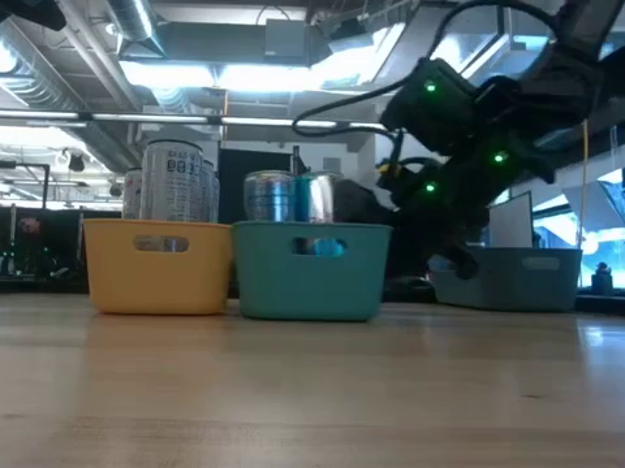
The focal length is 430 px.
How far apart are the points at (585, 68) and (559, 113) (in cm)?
4.7
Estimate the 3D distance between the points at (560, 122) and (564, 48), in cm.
6.7
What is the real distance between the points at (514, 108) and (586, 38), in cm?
8.5
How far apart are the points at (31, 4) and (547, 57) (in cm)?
42.5
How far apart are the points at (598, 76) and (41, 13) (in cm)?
45.9
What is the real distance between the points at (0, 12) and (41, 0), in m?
0.115
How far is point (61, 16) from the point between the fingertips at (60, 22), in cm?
0.6
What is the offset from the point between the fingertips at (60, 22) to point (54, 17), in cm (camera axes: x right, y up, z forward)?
-0.2, 0.1, -0.7
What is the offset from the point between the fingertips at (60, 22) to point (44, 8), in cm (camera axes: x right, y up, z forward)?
-0.7, 0.6, -1.1
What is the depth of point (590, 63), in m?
0.363
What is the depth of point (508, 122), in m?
0.394
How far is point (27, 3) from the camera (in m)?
0.326
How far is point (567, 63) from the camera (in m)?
0.361
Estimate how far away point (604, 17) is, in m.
0.375
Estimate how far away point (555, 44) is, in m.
0.373
